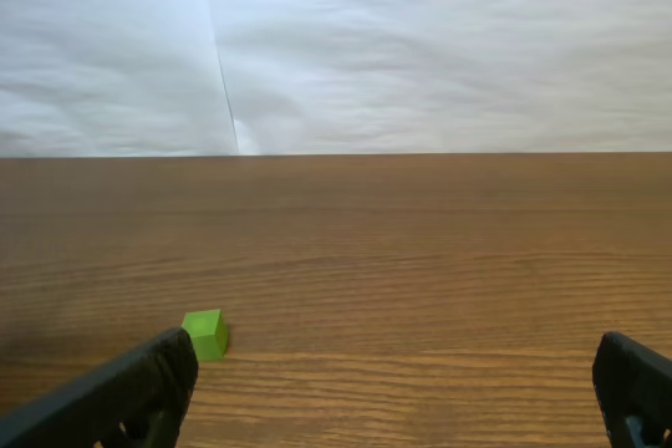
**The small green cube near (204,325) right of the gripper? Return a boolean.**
false

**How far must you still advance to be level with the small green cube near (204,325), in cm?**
13.3 cm or so.

